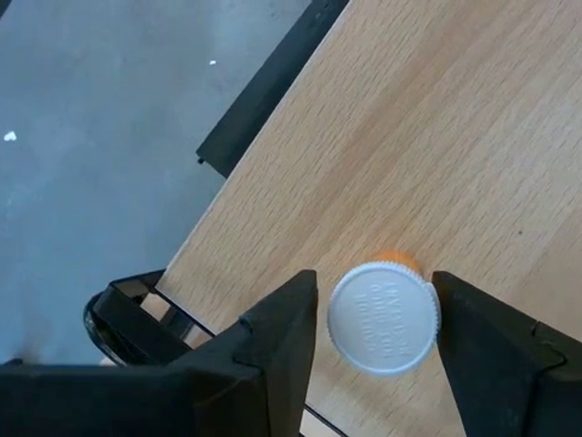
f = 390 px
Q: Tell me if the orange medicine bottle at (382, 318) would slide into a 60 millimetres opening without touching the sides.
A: Yes.
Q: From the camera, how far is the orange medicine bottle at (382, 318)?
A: 8.5 centimetres.
